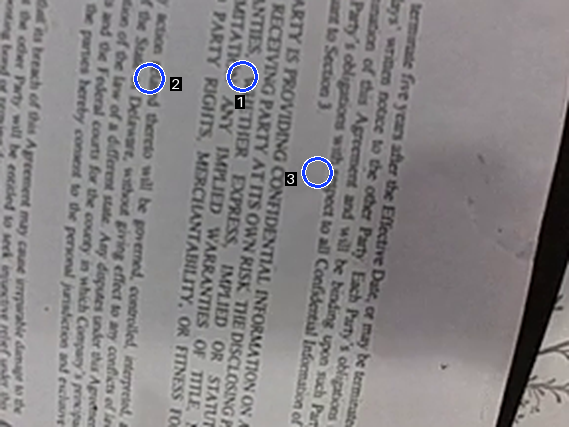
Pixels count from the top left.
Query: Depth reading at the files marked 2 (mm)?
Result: 149 mm.
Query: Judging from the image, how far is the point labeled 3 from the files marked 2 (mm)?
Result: 44 mm.
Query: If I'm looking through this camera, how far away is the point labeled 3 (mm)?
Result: 151 mm.
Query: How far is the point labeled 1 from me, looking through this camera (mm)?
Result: 148 mm.
